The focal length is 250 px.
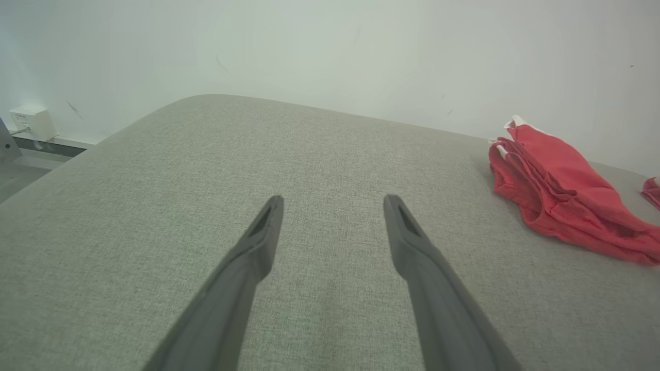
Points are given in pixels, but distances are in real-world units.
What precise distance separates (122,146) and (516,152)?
0.476 meters

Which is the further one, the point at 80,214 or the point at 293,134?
the point at 293,134

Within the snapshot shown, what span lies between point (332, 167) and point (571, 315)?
25.8cm

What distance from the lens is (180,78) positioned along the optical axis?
2.026 feet

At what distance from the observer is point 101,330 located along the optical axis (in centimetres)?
15.1

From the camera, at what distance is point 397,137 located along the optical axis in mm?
394

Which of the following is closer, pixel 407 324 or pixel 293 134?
pixel 407 324

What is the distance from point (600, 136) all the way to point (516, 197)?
644mm

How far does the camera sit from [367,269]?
202 millimetres

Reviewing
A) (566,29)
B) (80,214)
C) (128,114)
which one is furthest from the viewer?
(128,114)

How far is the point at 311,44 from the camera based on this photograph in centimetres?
56.4

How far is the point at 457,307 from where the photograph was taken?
6.1cm

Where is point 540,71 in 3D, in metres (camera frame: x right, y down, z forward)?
(0.490, -0.290, 0.558)

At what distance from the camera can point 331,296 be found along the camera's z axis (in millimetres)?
184

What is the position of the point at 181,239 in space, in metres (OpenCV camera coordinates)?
(-0.123, 0.036, 0.201)

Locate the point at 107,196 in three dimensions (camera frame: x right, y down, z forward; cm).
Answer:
(-21.1, 0.1, 22.6)

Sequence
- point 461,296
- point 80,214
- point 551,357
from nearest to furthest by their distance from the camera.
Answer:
point 461,296 → point 551,357 → point 80,214

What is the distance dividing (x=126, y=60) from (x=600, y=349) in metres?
0.954

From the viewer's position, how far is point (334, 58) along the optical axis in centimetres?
57.9

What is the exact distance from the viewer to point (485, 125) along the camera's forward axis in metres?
0.641

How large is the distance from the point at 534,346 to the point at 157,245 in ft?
0.985

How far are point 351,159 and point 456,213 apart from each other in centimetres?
13.3

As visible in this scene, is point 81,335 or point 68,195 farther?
point 68,195
